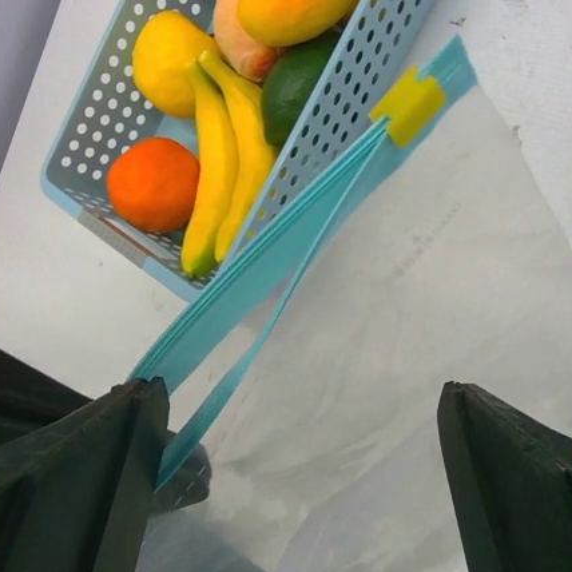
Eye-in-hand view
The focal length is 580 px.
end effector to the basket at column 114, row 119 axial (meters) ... 0.36
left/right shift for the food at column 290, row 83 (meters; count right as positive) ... -0.01
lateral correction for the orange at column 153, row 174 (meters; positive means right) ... -0.11
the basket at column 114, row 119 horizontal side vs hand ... left
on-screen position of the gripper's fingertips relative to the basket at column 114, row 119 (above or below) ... below
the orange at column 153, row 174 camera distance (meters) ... 0.43
